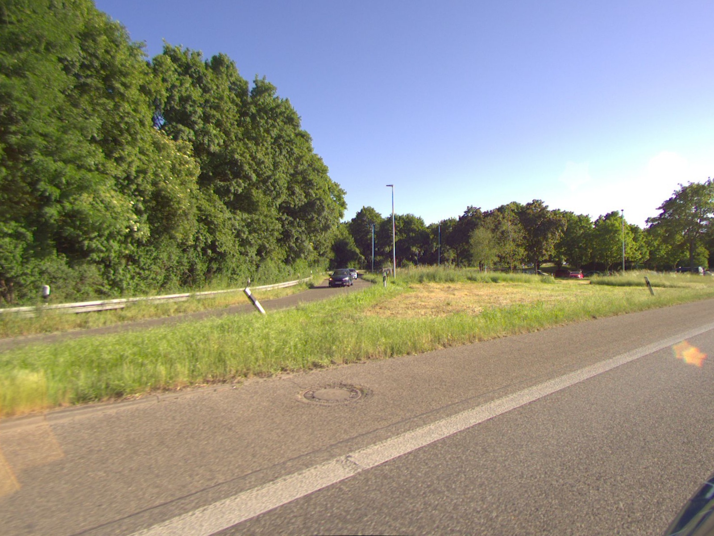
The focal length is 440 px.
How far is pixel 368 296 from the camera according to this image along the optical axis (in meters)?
17.0

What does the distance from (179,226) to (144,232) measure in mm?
2650

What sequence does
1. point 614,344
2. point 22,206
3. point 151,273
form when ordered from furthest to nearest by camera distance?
point 151,273 → point 22,206 → point 614,344

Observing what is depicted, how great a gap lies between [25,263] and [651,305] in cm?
2172

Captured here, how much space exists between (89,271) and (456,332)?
14.1 meters

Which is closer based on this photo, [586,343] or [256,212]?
[586,343]

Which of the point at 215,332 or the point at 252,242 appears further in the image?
the point at 252,242

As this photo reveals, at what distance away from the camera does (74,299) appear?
53.6ft

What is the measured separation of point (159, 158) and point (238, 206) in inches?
518

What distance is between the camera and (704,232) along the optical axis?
62.9 meters

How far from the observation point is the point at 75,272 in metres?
16.0

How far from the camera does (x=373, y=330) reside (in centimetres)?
780

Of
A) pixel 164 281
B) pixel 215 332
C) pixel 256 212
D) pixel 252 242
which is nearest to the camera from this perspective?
pixel 215 332

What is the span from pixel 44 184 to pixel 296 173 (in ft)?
95.2

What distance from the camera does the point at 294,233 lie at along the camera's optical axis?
38.7 m

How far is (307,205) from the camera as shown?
41660 mm

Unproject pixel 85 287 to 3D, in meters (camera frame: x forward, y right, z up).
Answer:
(16.34, -9.92, -0.69)

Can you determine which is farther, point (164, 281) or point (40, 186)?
point (164, 281)

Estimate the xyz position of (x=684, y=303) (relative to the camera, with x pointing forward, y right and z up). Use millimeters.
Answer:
(17748, 13237, -1403)

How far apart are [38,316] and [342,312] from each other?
852 centimetres

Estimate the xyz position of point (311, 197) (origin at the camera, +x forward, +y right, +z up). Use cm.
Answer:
(4674, -476, 713)

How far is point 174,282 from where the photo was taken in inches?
854

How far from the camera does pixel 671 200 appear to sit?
203 ft
